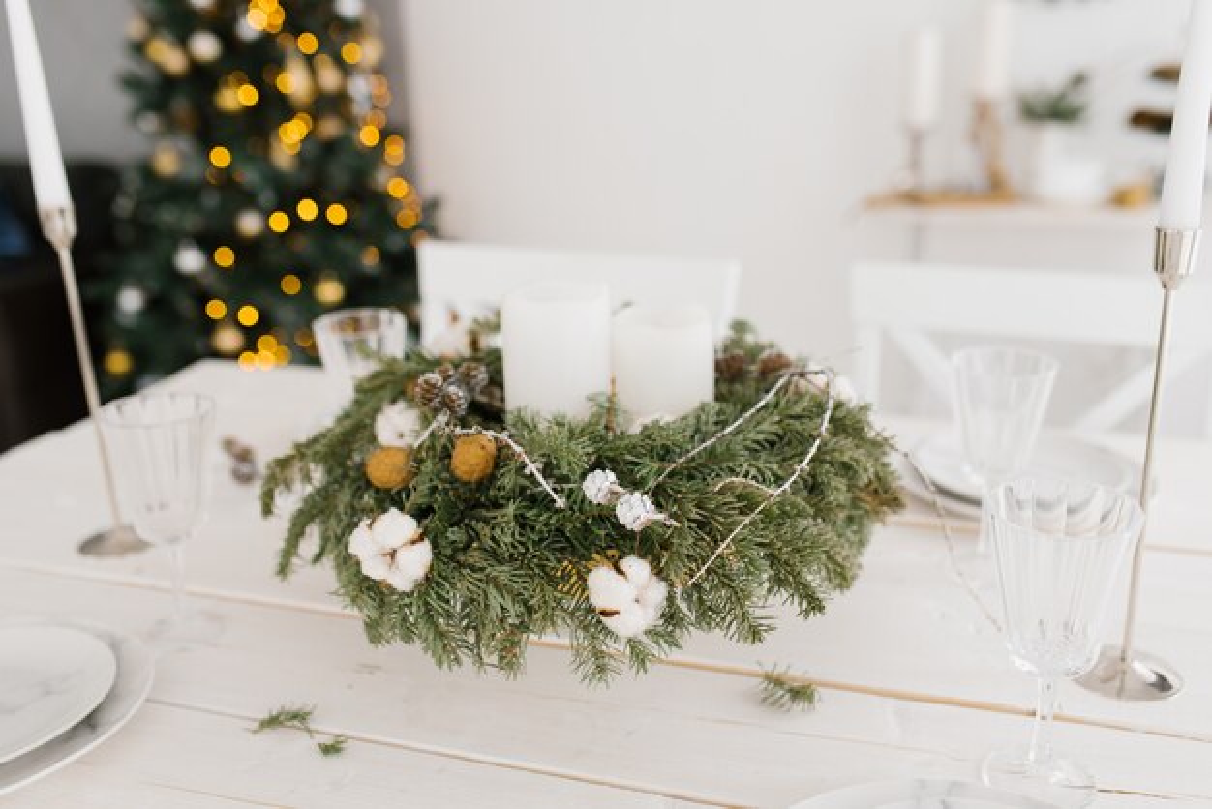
**What width must the gripper clear to close on the glass goblet at <165, 486>? Answer in a sentence.**
That'd be about 0.07 m.

**Would a 0.2 m slot accommodate the white pillar candle at <556, 347> widthwise? Write 1 for yes and 0 for no.**
1

**Now find how far the glass goblet at <165, 486> is from the white chair at <519, 266>. Tell me briefly.**
Roughly 0.72 m.

